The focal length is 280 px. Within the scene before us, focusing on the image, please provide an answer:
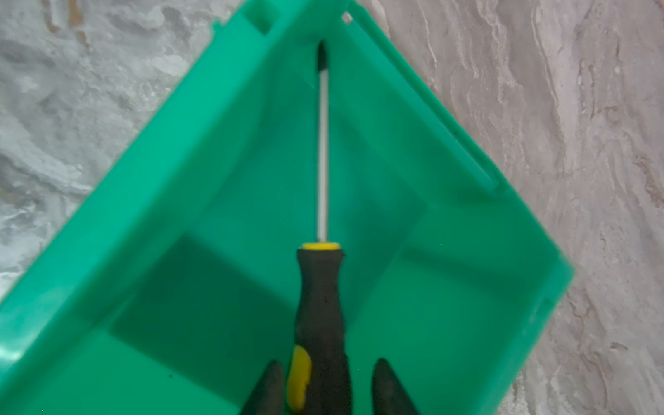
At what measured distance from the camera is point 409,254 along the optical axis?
0.15 metres

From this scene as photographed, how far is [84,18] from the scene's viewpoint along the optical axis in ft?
0.38

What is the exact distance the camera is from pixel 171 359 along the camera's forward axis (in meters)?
0.13

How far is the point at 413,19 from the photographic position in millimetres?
159

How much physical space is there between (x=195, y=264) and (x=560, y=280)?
14.7 centimetres

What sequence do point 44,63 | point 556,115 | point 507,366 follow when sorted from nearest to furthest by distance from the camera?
1. point 507,366
2. point 44,63
3. point 556,115

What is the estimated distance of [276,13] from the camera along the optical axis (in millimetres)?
66

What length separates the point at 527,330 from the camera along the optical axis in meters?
0.09

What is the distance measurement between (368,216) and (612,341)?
0.24m

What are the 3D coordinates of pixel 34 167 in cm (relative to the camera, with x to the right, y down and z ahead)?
(-12.1, -1.5, 11.2)

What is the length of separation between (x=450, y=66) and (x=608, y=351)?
0.808 feet

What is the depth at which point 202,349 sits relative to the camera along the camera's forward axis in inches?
5.23

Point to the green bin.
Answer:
(443, 275)

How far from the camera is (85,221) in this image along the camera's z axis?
0.05m

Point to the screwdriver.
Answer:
(320,301)

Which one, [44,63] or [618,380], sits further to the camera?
[618,380]

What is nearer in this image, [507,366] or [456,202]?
[507,366]

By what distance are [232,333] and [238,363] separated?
0.61 inches

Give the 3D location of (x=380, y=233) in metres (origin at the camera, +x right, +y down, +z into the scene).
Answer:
(0.027, 0.014, 0.158)
